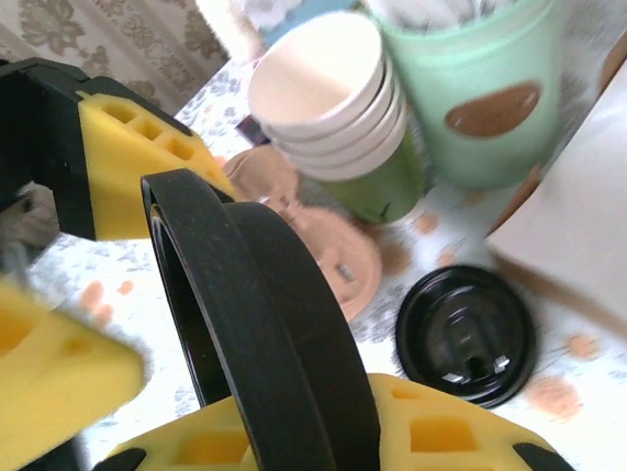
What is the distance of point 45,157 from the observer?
0.157 metres

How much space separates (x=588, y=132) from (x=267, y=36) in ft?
0.763

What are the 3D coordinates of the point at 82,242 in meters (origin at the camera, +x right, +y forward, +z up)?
(-0.299, 0.558, -0.009)

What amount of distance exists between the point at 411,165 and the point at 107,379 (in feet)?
0.845

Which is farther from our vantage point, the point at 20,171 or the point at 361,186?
the point at 361,186

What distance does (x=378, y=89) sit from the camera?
0.794 feet

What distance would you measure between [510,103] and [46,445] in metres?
0.273

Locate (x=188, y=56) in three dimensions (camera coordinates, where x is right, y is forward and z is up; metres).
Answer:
(-0.184, 0.629, 0.263)

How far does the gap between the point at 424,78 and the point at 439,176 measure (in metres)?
0.126

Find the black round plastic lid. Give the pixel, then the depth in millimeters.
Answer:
(258, 322), 52 millimeters

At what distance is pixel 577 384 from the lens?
0.839ft

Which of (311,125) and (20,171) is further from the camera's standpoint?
(311,125)

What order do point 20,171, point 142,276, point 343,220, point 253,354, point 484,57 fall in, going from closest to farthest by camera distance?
point 253,354
point 20,171
point 484,57
point 343,220
point 142,276

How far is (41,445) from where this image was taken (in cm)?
8.7

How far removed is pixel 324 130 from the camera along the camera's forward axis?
237 millimetres

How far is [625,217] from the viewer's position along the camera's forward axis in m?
0.242

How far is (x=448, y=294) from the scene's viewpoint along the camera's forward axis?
0.928 ft

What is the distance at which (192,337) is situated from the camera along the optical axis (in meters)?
0.124
